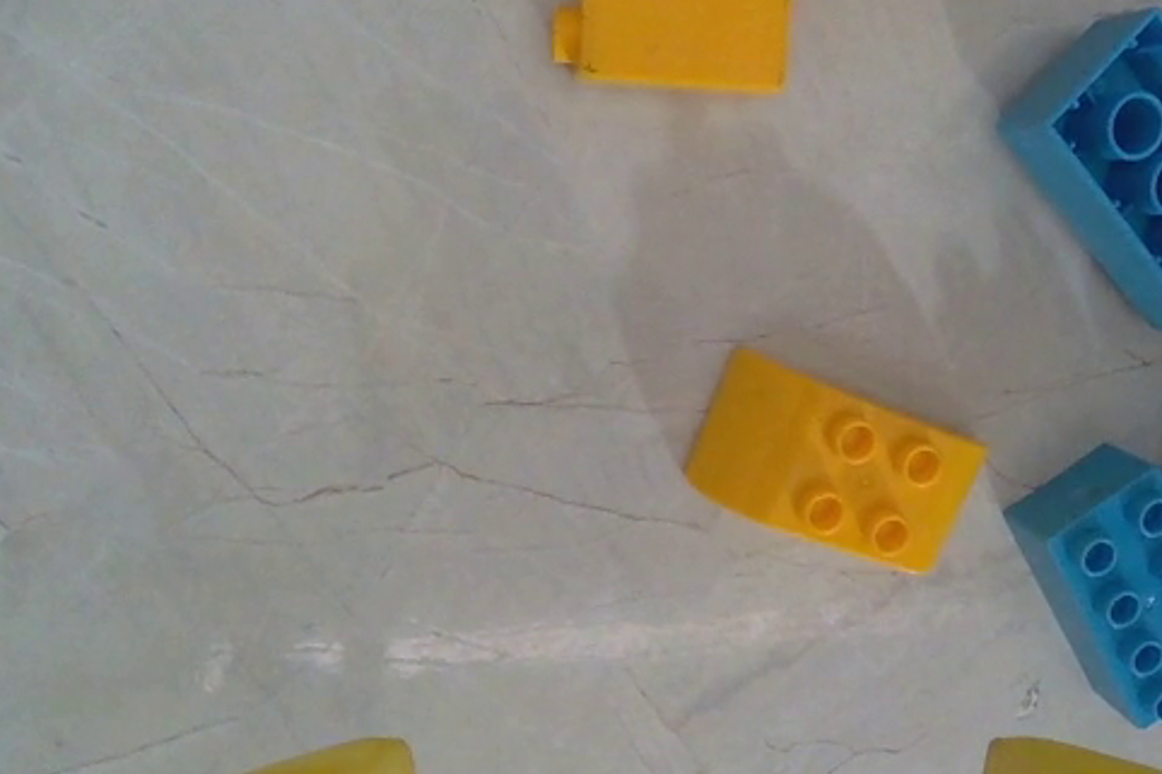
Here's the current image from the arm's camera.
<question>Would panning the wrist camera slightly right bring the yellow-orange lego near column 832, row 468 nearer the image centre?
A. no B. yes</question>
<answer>B. yes</answer>
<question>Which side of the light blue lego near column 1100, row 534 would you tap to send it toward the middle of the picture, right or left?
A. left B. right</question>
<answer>B. right</answer>
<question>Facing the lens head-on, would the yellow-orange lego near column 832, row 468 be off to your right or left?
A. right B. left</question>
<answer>B. left</answer>
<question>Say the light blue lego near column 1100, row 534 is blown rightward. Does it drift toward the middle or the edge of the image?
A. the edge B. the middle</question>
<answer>A. the edge</answer>
